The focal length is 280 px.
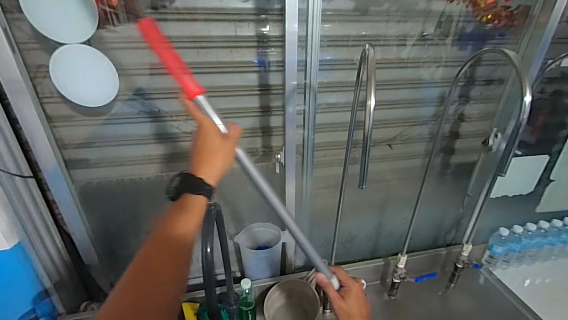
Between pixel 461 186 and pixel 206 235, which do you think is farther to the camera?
pixel 461 186

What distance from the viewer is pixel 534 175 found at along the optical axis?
1.01 metres

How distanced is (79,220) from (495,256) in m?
1.45

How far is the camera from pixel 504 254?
1.05 metres

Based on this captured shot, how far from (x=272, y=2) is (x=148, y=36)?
517 millimetres

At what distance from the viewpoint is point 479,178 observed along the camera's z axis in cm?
99.1

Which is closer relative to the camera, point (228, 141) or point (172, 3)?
point (228, 141)

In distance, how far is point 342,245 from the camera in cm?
102.4

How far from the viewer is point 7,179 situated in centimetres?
68.5

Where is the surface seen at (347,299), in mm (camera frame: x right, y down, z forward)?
(124, 272, 537)

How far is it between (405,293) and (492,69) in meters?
0.92

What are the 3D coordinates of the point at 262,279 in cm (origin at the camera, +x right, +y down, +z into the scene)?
(-7.1, 39.2, 91.3)

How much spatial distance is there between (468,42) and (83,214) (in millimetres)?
1417

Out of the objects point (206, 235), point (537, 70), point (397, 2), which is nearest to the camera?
point (206, 235)

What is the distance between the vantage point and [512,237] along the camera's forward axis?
3.410 ft

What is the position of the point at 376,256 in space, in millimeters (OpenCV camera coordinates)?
(363, 380, 1082)

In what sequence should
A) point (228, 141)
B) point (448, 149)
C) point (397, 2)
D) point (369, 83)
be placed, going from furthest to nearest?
point (448, 149) → point (397, 2) → point (228, 141) → point (369, 83)

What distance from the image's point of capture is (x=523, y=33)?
80.8 cm

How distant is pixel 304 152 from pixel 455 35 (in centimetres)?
77.6

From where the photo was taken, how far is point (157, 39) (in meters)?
0.44

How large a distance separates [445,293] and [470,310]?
0.08 metres

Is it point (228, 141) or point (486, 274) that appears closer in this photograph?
point (228, 141)

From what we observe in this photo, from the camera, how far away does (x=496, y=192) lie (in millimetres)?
1040
